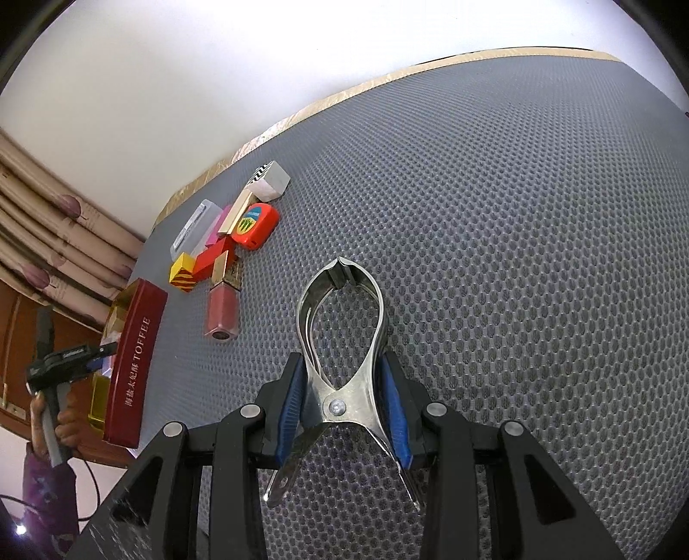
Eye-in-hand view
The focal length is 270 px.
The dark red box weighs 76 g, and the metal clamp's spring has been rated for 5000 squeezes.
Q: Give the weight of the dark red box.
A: 76 g
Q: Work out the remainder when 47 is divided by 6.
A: 5
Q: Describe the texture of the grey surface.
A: It is covered in a regular pattern of small, closely packed raised bumps.
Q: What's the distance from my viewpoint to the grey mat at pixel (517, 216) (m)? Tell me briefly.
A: 0.128 m from the camera.
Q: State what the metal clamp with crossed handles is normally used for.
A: Holding things together
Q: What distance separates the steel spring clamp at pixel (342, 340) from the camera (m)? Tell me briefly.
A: 0.148 m or so.
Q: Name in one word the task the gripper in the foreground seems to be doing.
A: Grasping
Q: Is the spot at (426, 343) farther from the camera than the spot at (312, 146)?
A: No
